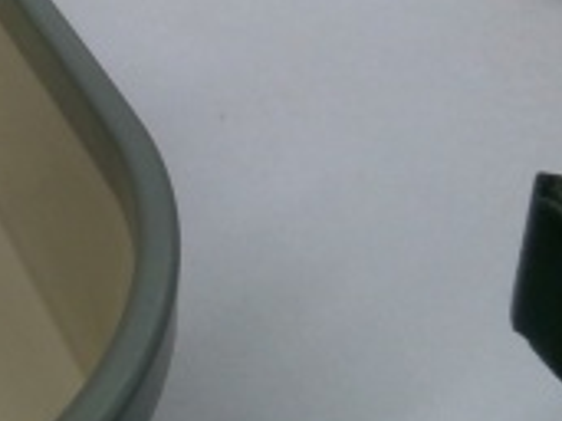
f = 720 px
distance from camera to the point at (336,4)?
24.4 centimeters.

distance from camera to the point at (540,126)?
22.2 centimeters.

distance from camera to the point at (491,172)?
21.0 centimeters.

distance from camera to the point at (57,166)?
11.6 centimeters.

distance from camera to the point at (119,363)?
7.1 centimeters.

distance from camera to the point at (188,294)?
17.6 centimeters.

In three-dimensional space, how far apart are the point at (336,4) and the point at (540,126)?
7.3 centimeters.

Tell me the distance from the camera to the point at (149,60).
21.9 centimeters.

